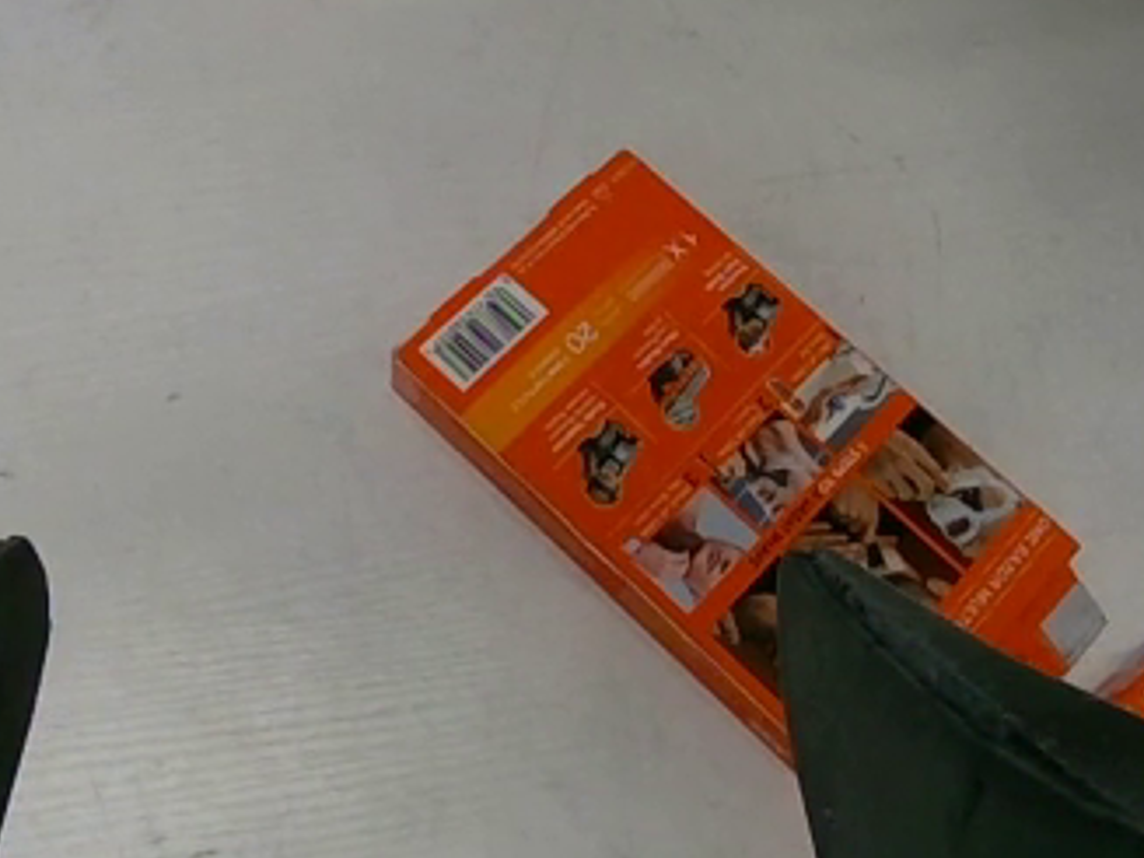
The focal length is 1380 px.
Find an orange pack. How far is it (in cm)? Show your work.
Location: (627, 369)
Edges: (633, 615), (870, 363)
Span in pixels = sqrt((870 - 633)^2 + (615 - 363)^2) = 346 px
Physical span ≈ 10.1 cm
Distance from the camera = focal length * physical span / span in pixels = 1380 * 10.1 / 346 = 40.3 cm
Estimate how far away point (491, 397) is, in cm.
38.2
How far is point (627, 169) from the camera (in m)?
0.411
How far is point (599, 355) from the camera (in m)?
0.388
